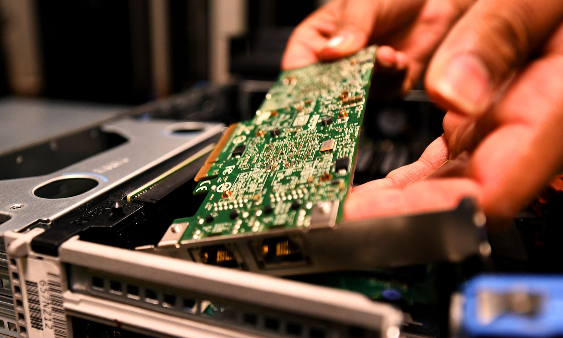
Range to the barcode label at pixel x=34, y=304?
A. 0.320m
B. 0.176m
B. 0.176m
